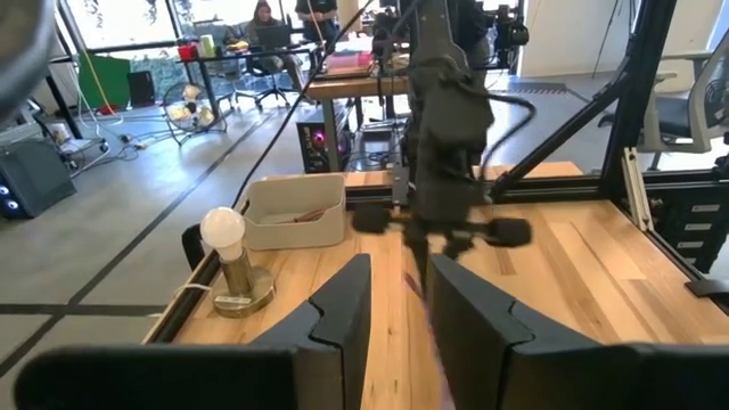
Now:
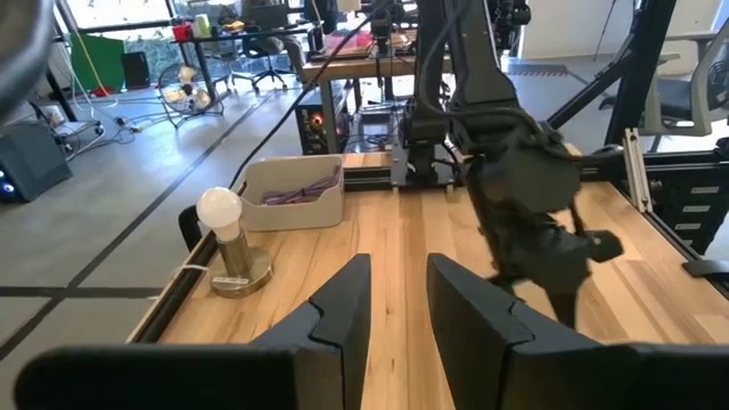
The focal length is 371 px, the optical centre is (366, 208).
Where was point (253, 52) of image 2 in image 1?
[257, 71]
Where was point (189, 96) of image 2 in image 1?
[193, 114]
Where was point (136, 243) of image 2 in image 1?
[137, 259]
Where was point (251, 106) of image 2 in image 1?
[254, 123]
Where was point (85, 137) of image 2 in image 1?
[90, 154]
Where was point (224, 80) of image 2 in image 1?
[228, 98]
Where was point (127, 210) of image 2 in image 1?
[129, 226]
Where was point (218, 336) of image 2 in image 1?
hidden
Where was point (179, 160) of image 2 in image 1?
[182, 176]
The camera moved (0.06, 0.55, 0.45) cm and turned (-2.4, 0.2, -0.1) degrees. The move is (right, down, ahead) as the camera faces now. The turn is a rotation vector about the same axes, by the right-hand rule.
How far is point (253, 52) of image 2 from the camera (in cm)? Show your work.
Match in image 1: (257, 71)
Lens distortion: small
Without the rotation = (257, 71) rotated by (2.4, -0.2, 0.1) degrees = (254, 53)
Parallax in x = 254 − 253 = 1 px, too small to triangulate
Depth by eye ≈ 387.5 cm
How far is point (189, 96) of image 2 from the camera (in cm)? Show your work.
Match in image 1: (193, 114)
Lens distortion: small
Without the rotation = (193, 114) rotated by (2.4, -0.2, 0.1) degrees = (190, 97)
Parallax in x = 190 − 189 = 1 px, too small to triangulate
Depth by eye ≈ 410.2 cm
